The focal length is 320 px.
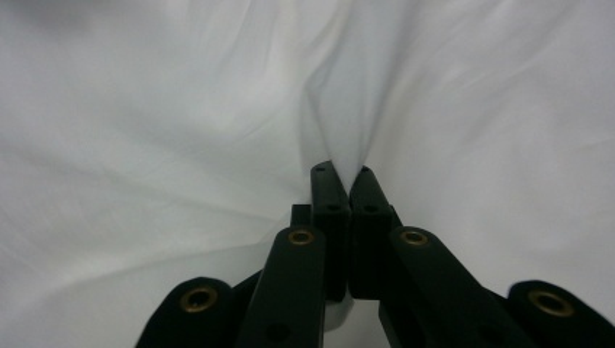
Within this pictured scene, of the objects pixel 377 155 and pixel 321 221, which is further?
pixel 377 155

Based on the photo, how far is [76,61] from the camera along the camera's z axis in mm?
182

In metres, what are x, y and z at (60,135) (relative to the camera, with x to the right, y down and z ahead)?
(-0.134, -0.021, 0.170)

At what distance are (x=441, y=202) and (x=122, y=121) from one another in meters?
0.18

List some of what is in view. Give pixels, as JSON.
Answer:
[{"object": "white cloth", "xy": [334, 93]}]

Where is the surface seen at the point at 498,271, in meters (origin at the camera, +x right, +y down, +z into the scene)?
(0.093, 0.048, 0.152)

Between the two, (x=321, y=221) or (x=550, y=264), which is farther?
(x=550, y=264)

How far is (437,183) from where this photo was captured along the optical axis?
0.18 meters

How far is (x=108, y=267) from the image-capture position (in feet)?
0.46

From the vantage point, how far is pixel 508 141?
0.19 m

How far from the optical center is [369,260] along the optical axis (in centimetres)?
8.2

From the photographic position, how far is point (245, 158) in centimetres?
17.3

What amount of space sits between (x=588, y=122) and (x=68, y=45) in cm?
32.3

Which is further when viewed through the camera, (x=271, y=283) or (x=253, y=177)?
(x=253, y=177)

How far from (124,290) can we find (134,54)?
0.13 meters

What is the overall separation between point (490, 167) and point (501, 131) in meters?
0.03

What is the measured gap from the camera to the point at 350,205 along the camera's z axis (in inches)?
3.64

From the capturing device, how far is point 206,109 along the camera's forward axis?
7.04 inches
